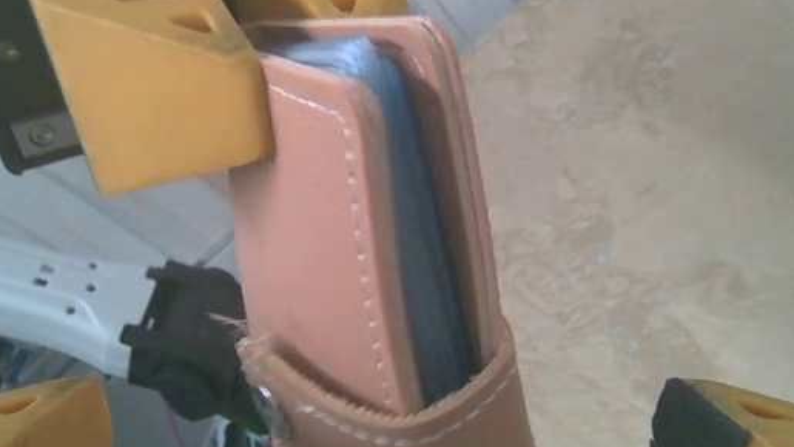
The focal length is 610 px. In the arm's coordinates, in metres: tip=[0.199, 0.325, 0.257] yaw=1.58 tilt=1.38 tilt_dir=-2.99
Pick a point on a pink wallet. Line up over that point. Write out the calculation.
Pink wallet: at (322, 210)
Going straight down, the gripper lands at: (383, 406)
Error right in the picture ~ 0.014 m (measured in the arm's xy plane; from this camera angle, the point appears left of the landing spot)
Error up in the picture ~ 0.007 m
Picture right, in the arm's axes = (cos(yaw), sin(yaw)) = (cos(1.58), sin(1.58)) = (-0.009, 1.000)
Picture up, in the arm's axes = (-sin(yaw), cos(yaw)) = (-1.000, -0.009)
Move = error right * picture right + error up * picture up = 0.014 * (-0.009, 1.000) + 0.007 * (-1.000, -0.009) = (-0.007, 0.014) m
Target = tip + move = (0.199, 0.325) + (-0.007, 0.014) = (0.192, 0.339) m
Distance to move = sqrt((-0.007)**2 + 0.014**2) = 0.016 m
Lined up already (within 0.02 m)? 0.016 < 0.02, so yes
